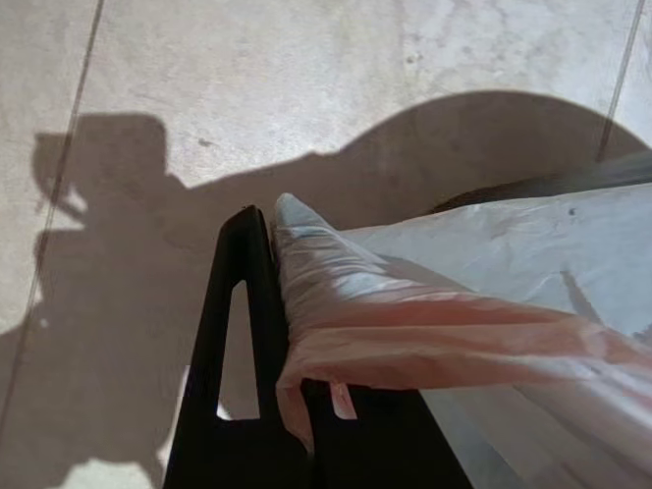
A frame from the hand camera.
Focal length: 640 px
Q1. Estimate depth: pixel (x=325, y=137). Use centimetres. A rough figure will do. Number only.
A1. 38

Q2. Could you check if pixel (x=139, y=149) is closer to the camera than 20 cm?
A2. no

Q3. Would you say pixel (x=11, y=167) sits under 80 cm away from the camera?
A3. yes

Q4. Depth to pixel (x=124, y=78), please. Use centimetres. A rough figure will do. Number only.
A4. 35

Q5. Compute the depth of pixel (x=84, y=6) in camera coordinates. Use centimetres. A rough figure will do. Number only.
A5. 35

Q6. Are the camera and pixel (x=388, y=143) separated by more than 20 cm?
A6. yes

